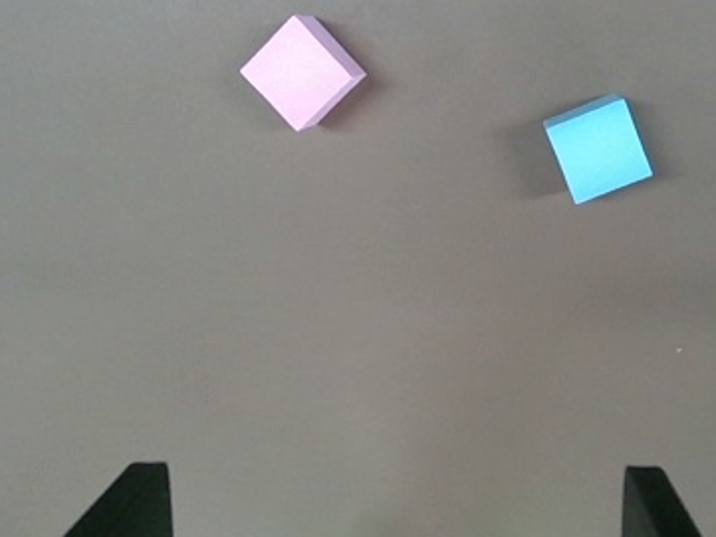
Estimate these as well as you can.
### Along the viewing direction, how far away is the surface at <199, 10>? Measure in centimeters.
The depth is 63 centimeters.

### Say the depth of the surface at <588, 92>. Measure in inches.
The depth is 23 inches.

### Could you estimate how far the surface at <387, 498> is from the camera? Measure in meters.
That's 0.72 meters.

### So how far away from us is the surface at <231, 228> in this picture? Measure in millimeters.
The depth is 676 millimeters.

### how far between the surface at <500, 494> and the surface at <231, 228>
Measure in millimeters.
Roughly 339 millimeters.

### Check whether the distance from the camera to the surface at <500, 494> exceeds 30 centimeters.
Yep

